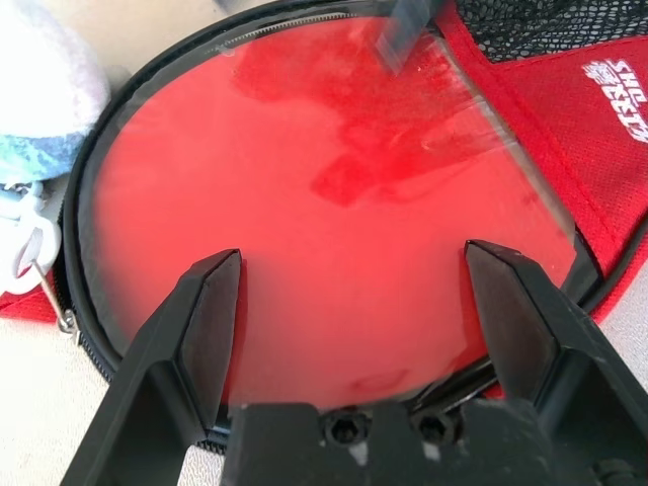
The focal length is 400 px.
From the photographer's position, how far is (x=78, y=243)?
14.2 cm

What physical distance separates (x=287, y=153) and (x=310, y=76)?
0.04m

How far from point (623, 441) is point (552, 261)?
7.4cm

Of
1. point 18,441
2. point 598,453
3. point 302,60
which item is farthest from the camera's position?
point 302,60

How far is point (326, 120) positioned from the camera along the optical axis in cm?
15.7

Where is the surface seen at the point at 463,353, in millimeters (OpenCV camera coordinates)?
(42, 33, 120)

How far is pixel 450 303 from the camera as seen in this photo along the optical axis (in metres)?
0.13

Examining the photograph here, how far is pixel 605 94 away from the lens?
14.5 centimetres

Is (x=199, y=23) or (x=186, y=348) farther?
(x=199, y=23)

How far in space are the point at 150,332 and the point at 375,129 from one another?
0.359ft

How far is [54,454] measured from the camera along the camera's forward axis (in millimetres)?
122

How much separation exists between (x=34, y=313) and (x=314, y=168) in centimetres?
10.8

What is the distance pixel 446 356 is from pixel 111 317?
4.20 inches

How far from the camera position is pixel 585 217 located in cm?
13.2

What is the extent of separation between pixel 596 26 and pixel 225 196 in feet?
0.53

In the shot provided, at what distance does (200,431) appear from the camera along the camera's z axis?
89 mm

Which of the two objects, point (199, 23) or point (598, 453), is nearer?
point (598, 453)

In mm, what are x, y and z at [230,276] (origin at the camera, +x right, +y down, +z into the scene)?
(-27, 9, 119)

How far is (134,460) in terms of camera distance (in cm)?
6.8

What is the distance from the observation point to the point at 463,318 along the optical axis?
0.407 ft

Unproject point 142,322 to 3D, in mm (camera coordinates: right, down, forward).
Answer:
(-58, 25, 128)

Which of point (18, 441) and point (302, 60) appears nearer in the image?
point (18, 441)

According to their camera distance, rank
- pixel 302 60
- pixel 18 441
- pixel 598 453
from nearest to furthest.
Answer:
pixel 598 453 → pixel 18 441 → pixel 302 60
